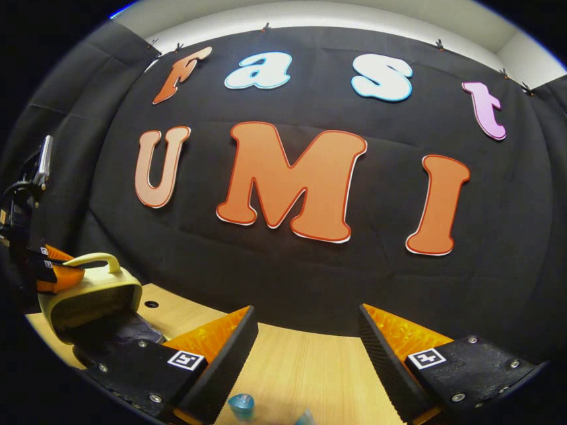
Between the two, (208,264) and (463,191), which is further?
(208,264)

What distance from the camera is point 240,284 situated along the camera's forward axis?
56.8cm

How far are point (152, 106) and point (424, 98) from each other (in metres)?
0.981

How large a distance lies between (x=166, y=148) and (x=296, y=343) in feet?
2.579

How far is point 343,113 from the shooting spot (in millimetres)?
477

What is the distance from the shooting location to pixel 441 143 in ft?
1.375

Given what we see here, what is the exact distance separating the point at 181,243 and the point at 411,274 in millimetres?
655

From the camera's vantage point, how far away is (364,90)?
462mm

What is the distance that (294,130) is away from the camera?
0.503 metres

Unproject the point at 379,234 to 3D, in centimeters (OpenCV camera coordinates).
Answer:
(22.8, 6.0, 46.8)

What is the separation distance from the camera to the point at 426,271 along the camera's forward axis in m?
0.448

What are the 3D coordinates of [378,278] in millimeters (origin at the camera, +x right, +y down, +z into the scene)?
(238, 192, 478)

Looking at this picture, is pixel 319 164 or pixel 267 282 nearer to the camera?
pixel 319 164

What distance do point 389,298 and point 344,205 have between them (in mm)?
317

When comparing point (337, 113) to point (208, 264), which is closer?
point (337, 113)

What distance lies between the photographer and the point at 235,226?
1.772ft

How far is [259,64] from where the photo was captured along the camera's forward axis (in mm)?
554

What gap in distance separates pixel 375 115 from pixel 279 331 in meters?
0.759

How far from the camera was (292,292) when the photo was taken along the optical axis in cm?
53.8

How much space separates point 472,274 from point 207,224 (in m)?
0.786

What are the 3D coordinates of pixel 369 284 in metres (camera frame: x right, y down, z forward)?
(0.216, 0.209, 0.485)
